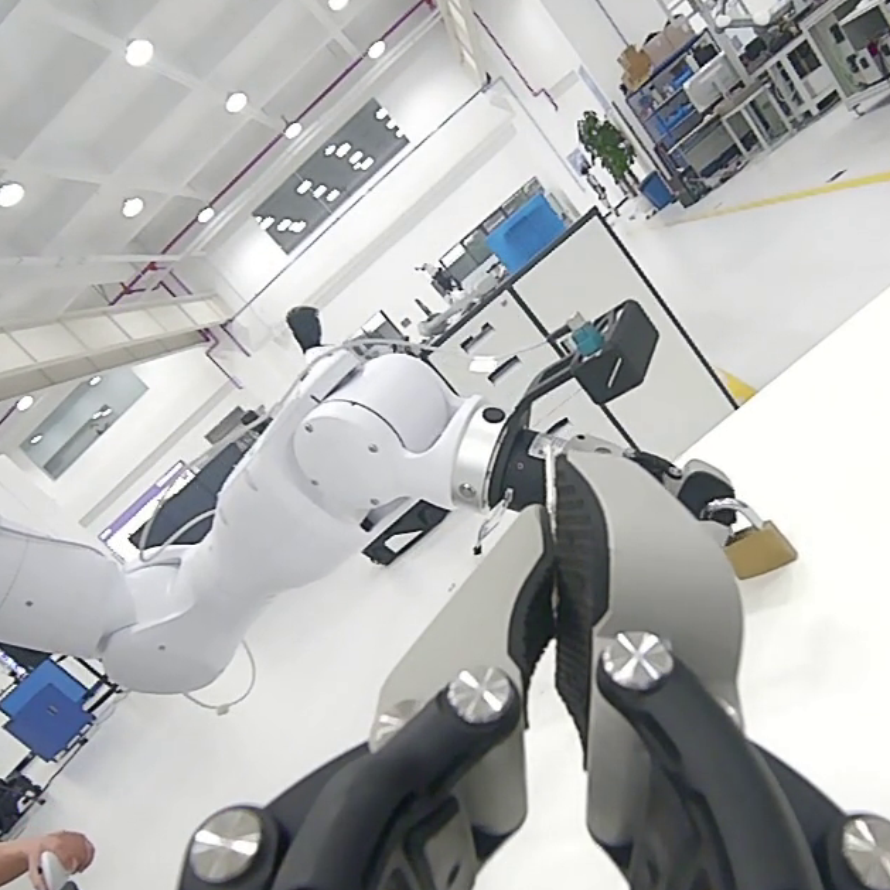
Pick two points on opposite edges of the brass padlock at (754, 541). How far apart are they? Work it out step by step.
True span ≈ 5.5 cm
Edges: (732, 500), (770, 571)
Span in the image = √((770 − 732)² + (571 − 500)²) = 81 px
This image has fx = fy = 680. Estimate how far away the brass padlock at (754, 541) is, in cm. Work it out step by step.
Distance = focal length × true span / span in the image = 680 × 5.5 / 81 = 46.2 cm
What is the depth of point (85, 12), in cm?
384.0
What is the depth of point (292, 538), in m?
0.465
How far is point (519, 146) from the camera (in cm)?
630.3
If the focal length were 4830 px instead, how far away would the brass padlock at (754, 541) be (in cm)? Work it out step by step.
Distance = focal length × true span / span in the image = 4830 × 5.5 / 81 = 328.0 cm
